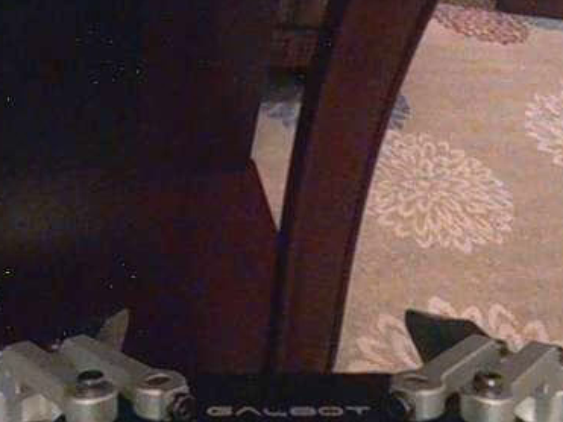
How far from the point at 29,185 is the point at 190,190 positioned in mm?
230

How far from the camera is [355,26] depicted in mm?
415

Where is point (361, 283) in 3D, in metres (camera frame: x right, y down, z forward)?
(0.120, 0.108, 0.916)

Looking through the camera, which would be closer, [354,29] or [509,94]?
[354,29]

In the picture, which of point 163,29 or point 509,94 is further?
point 509,94

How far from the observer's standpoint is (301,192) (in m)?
0.513

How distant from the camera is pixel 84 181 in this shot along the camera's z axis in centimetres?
83.8

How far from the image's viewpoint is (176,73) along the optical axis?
0.794 meters

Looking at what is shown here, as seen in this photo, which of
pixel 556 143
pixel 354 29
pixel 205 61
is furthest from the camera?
pixel 556 143

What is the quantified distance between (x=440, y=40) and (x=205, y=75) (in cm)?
100.3

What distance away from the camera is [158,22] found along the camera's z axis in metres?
0.737

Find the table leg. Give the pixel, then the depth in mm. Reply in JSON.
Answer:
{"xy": [360, 105], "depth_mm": 467}

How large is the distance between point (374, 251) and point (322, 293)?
0.395m

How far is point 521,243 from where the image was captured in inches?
41.31

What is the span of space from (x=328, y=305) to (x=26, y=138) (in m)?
0.470

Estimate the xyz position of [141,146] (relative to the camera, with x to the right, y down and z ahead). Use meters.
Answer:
(-0.204, -0.094, 0.851)

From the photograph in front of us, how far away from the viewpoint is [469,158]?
1.210 m

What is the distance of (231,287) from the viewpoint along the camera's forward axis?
2.562ft
